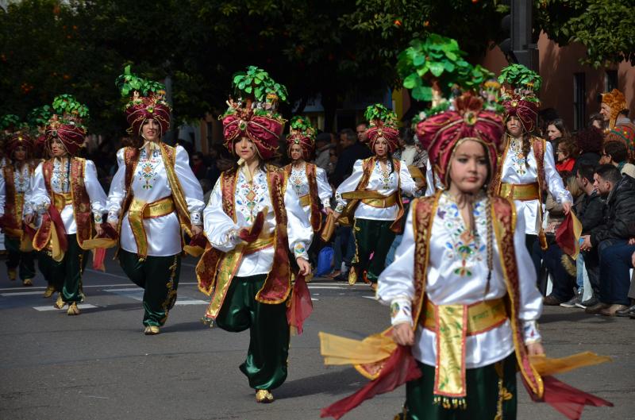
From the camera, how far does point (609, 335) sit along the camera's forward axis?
11023 millimetres

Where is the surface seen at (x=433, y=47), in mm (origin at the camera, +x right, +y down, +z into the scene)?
(558, -781, 5750)

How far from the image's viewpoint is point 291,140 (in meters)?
17.4

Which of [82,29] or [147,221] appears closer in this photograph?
[147,221]

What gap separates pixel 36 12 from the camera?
140 ft

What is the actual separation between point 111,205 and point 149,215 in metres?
0.47

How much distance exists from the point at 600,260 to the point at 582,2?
601cm

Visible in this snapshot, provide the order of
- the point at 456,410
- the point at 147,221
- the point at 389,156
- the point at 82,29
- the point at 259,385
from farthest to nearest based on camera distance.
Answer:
1. the point at 82,29
2. the point at 389,156
3. the point at 147,221
4. the point at 259,385
5. the point at 456,410

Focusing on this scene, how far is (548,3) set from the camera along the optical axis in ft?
57.1

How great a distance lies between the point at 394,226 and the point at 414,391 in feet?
31.5

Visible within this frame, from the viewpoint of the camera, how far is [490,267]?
18.0 ft

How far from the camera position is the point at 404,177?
15.4 metres

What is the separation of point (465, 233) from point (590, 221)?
7.61m

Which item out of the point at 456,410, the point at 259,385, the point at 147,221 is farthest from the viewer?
the point at 147,221

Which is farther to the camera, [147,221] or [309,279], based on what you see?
[147,221]

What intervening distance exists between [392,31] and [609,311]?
9.25m

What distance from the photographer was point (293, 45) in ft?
84.3

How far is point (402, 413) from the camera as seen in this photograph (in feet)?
18.3

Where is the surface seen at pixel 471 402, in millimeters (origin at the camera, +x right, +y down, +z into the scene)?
(704, 876, 5465)

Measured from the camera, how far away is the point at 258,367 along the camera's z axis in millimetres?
8219

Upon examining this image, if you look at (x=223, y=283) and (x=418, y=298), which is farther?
(x=223, y=283)

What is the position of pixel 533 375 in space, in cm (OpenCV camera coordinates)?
(97, 74, 537)

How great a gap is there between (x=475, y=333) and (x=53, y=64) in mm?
35166
